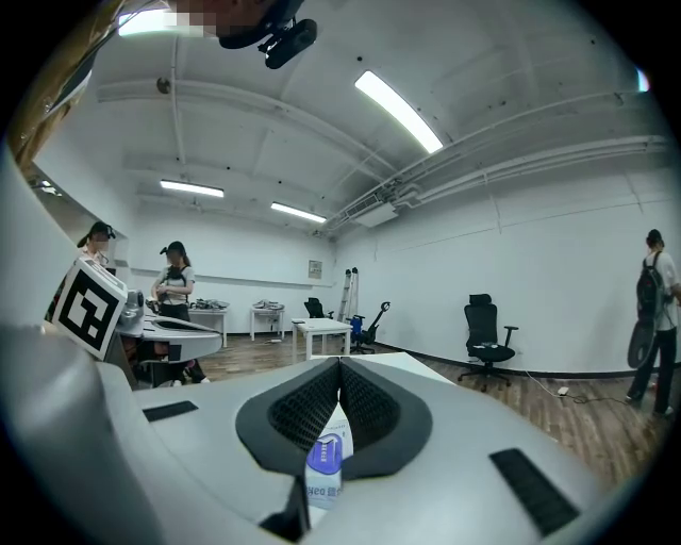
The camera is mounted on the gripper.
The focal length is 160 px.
Q: Tell me how far into the scene pixel (293, 290) sits, measured from the camera. Report lengths in centimetres.
A: About 437 cm.
Q: distance from camera to pixel (232, 298)? Report lengths in centimetres.
A: About 344 cm.
Q: Check: pixel (294, 320) nearer than 300 cm to camera? Reply YES or NO.
A: YES.
Q: Pixel (361, 182) nearer to the lens than pixel (461, 274)? Reply YES or NO.
A: NO.
Q: Is it the case that pixel (220, 276) lies farther from the camera than pixel (484, 278)? Reply YES or NO.
A: YES.
Q: Between pixel (361, 182) and pixel (484, 278), what's the distance? Report lengths in centimetres.
A: About 287 cm.
